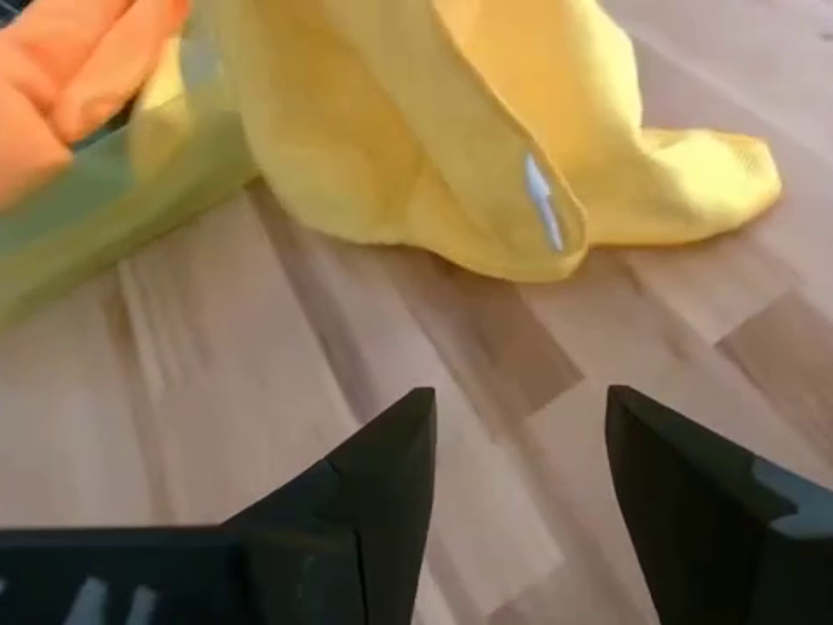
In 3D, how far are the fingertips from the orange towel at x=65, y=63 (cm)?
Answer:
31.9 cm
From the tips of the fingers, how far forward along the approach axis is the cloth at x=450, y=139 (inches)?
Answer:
4.5 in
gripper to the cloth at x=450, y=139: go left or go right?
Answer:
left
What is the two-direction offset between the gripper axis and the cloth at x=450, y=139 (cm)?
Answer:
left by 1.9 cm, then up by 4.4 cm
